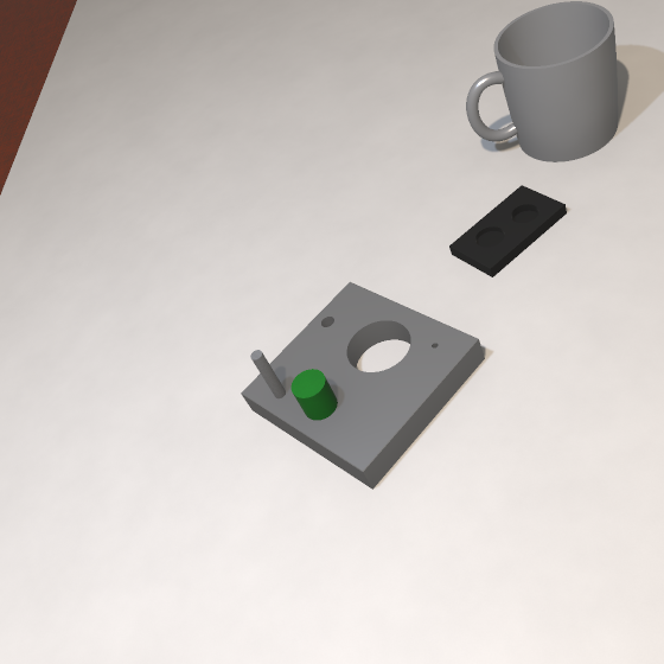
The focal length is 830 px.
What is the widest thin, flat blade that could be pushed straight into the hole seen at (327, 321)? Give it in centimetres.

1 cm.

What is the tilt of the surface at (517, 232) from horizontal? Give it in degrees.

0 deg.

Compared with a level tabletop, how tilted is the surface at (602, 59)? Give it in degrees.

89 deg.

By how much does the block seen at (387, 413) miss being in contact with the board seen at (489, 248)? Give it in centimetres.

7 cm.

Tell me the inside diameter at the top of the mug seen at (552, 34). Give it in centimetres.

8 cm.

